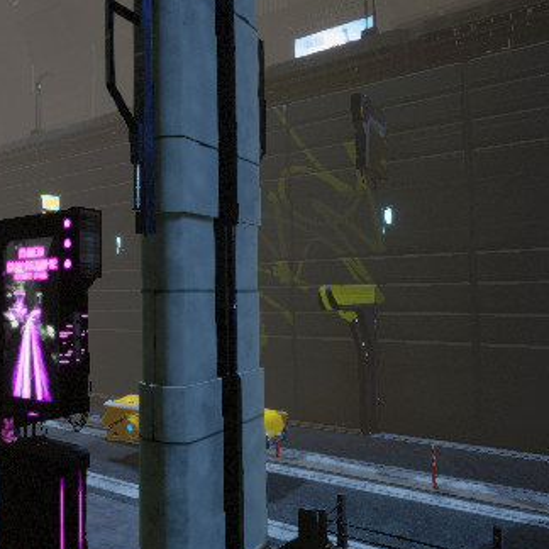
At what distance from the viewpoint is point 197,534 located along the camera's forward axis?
629cm

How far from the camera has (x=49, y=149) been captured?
27738mm

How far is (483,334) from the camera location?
18043mm

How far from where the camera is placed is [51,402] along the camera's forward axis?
8.07m

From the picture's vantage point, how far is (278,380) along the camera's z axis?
21.2 m

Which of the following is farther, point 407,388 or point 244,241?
point 407,388

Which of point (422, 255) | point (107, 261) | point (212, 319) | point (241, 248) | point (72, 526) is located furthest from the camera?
point (107, 261)

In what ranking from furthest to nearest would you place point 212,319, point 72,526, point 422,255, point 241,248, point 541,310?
point 422,255 > point 541,310 > point 72,526 > point 241,248 > point 212,319

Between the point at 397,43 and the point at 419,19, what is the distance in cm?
1659

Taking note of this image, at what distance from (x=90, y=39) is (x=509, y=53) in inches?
1531

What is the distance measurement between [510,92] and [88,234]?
1465cm

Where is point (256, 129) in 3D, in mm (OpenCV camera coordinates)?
(-315, -2106, 7974)

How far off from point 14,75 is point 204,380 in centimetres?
5613

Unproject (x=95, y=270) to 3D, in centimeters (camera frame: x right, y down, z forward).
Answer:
(-281, -6, 810)

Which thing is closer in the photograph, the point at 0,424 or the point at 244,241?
the point at 244,241

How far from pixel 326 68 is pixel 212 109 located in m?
15.5

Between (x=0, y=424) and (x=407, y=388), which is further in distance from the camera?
(x=407, y=388)

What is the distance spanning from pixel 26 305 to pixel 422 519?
917 centimetres

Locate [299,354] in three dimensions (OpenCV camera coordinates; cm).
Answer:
(73, 298, 2062)

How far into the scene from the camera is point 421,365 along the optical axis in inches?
740

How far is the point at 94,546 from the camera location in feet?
32.1

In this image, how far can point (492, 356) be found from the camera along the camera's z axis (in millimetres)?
17926

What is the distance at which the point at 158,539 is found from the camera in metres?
6.17
